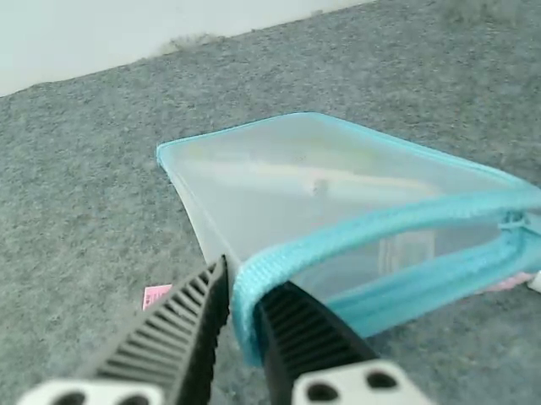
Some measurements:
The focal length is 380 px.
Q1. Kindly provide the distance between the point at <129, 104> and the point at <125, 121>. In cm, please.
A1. 2.1 centimetres

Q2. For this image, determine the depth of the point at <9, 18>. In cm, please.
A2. 34.7 centimetres

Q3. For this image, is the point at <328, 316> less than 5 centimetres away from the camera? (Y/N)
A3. N

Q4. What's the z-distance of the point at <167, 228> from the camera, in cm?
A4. 24.1 centimetres

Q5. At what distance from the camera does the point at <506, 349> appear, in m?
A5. 0.176 metres

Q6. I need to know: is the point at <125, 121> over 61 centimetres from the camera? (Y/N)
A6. N

